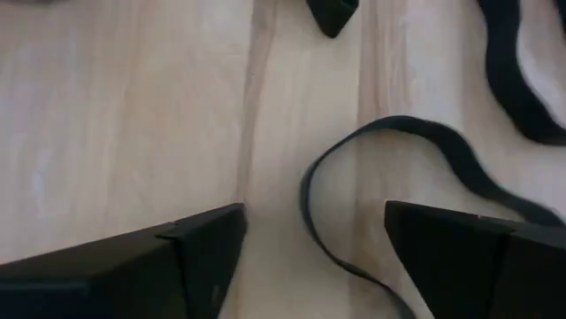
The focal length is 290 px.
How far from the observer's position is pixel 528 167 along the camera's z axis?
114 mm

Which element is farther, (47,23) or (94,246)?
(47,23)

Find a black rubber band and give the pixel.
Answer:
[304, 191]

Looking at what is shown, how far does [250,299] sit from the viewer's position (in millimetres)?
100

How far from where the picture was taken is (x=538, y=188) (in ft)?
0.371

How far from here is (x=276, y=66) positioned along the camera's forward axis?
0.109 m

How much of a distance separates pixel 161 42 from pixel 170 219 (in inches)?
2.57

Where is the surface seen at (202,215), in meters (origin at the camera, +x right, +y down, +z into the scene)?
(-0.024, 0.015, 0.083)

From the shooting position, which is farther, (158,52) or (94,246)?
(158,52)

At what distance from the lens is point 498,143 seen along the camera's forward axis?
0.375 ft

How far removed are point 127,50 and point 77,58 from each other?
0.72 inches

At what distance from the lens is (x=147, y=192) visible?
0.103m

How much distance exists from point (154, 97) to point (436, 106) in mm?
108

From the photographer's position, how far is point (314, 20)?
112mm

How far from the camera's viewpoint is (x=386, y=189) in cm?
10.7

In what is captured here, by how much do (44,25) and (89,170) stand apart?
0.058 metres

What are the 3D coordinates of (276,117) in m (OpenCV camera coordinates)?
(-0.003, -0.017, 0.107)
